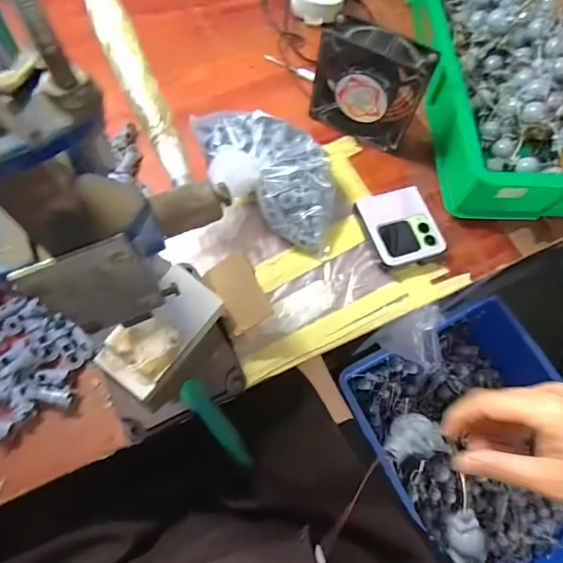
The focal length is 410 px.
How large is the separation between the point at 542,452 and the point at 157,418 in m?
0.286

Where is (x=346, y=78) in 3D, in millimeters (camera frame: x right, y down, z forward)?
(74, -232, 467)

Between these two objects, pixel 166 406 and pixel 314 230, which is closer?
pixel 166 406

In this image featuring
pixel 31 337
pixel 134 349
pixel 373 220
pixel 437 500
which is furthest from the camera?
pixel 437 500

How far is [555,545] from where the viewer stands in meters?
0.852

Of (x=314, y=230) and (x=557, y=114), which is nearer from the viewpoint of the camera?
(x=314, y=230)

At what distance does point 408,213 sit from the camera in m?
0.464

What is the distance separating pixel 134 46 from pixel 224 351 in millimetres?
247

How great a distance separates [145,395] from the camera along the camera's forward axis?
1.131 ft

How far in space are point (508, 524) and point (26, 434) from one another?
0.899 m

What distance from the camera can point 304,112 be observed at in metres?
0.545

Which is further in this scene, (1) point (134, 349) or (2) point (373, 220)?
(2) point (373, 220)

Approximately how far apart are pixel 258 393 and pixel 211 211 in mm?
267

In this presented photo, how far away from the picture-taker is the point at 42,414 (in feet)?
1.236

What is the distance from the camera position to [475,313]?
0.973 meters

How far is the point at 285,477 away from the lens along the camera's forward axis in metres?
0.421

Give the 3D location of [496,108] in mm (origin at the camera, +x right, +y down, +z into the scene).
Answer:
(281, -225, 535)

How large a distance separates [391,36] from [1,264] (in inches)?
16.79

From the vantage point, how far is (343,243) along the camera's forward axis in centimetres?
46.1

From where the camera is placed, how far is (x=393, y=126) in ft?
1.628

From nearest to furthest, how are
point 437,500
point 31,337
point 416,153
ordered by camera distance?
point 31,337 < point 416,153 < point 437,500

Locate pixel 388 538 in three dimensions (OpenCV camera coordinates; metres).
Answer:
(0.103, 0.248, 0.395)

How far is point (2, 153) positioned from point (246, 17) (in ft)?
2.050
